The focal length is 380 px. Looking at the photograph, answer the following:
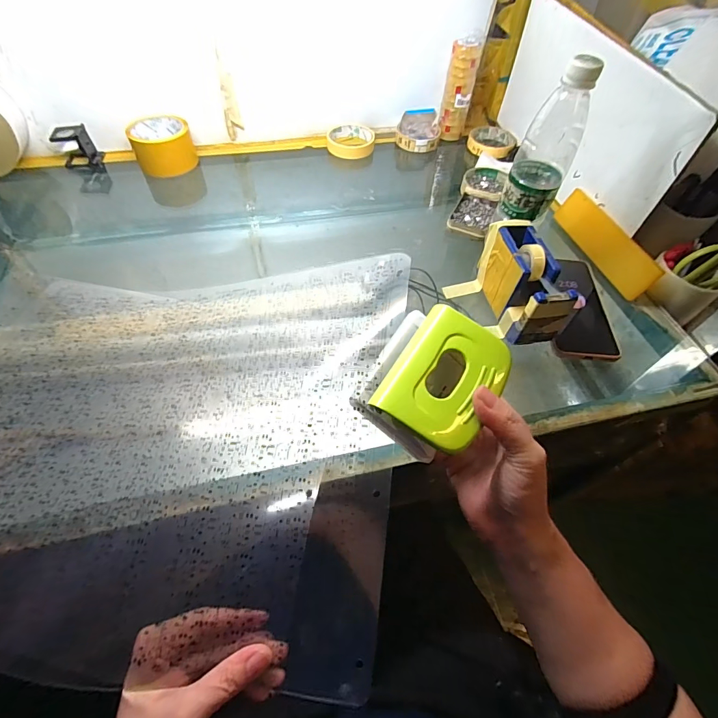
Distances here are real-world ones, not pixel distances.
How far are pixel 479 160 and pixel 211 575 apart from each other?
742 millimetres

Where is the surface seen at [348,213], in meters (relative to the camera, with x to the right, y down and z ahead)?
(-0.024, -0.332, 0.875)

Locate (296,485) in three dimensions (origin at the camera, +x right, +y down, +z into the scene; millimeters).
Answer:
(-44, 89, 271)

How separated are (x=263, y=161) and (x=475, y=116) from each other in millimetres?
445

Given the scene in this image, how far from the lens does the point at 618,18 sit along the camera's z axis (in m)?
0.680

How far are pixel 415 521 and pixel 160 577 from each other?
36.5cm

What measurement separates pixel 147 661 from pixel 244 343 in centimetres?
24.0

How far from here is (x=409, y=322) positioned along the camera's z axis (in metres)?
0.309

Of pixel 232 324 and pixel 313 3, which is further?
pixel 313 3

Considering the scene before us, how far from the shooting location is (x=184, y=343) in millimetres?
399

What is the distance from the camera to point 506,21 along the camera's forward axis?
26.53 inches

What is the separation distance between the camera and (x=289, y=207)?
0.845 m

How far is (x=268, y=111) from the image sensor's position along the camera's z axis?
0.681 m

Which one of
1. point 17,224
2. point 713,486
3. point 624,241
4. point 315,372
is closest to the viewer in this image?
point 315,372

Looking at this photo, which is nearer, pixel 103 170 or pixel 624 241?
pixel 624 241

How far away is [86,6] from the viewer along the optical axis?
588 millimetres

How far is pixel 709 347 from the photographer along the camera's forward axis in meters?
0.467

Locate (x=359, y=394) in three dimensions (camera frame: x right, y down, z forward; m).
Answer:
(0.000, 0.026, 0.285)

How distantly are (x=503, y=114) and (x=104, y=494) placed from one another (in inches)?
35.17

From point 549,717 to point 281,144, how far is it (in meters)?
0.849

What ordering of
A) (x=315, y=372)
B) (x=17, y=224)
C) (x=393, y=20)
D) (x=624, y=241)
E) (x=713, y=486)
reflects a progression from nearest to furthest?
1. (x=315, y=372)
2. (x=624, y=241)
3. (x=393, y=20)
4. (x=17, y=224)
5. (x=713, y=486)

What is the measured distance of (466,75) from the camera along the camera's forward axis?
66.9 cm
